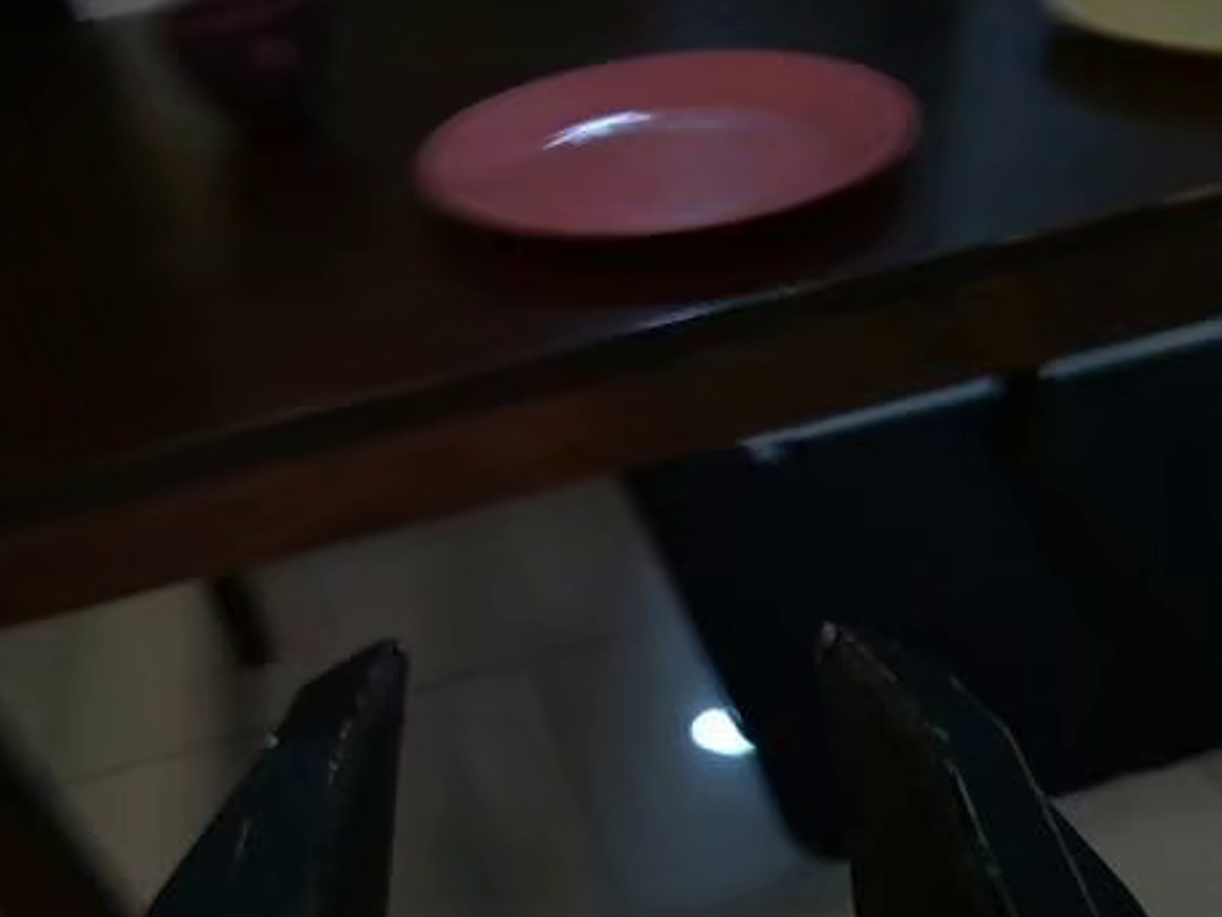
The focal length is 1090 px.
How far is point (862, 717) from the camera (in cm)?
9.8
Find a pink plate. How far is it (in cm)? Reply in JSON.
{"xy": [656, 145], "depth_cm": 50.2}
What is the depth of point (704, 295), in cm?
39.1
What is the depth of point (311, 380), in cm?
38.9
